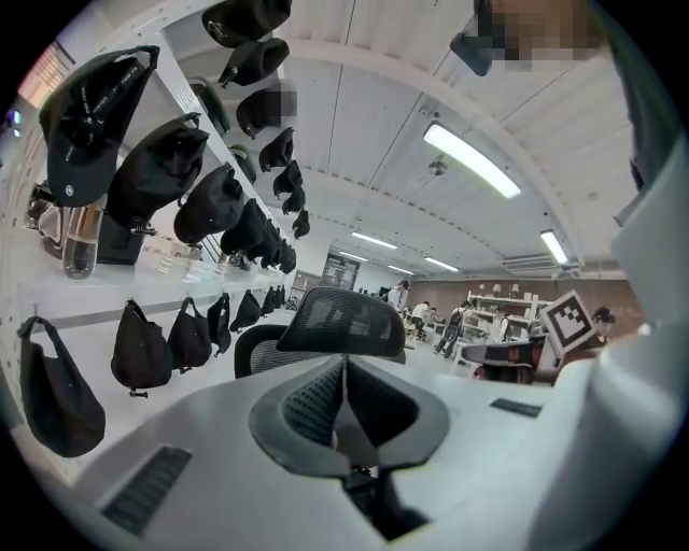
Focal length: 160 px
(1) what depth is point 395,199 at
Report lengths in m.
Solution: ~2.75 m
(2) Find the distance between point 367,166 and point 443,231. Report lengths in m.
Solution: ~2.31 m
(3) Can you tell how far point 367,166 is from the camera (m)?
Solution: ~2.15 m
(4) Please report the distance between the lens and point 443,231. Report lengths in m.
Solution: ~3.31 m
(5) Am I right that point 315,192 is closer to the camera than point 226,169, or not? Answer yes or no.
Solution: no
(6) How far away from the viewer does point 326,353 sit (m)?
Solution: ~0.42 m
